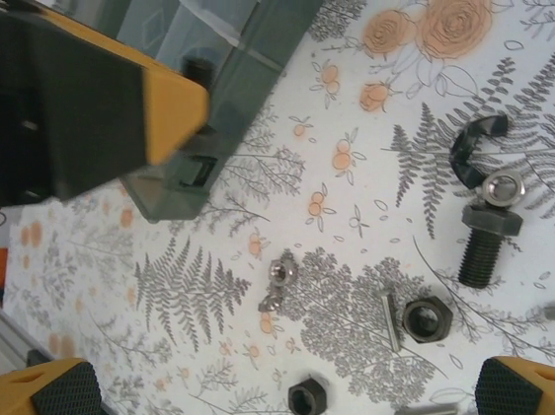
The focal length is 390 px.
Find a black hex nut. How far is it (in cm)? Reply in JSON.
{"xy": [306, 396], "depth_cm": 26.8}
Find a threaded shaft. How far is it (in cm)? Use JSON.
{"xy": [481, 248], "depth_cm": 19.1}
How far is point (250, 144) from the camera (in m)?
0.306
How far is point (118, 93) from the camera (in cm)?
13.4
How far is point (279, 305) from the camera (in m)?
0.285
